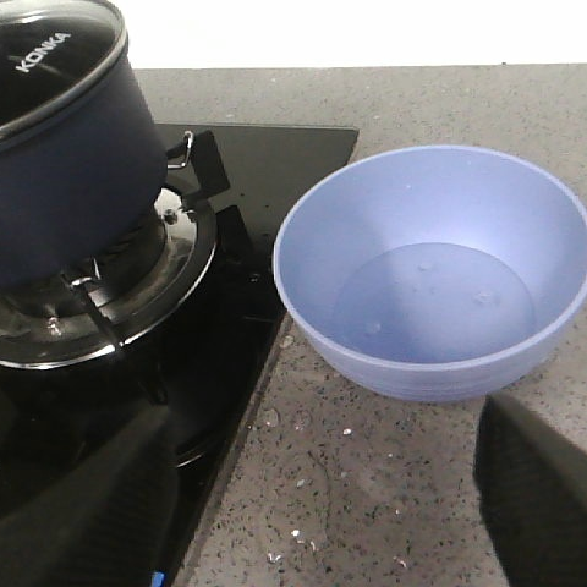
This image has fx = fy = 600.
Q1. Which of left or right would make the claim 'the steel-rimmed lid isn't on the gripper's ___' a lie, judging by the camera view?
A1. Left

Q2. Which way should a virtual pan shift the view, left or right, so that the pot at (x=50, y=158) drifts toward the centre?
A2. Left

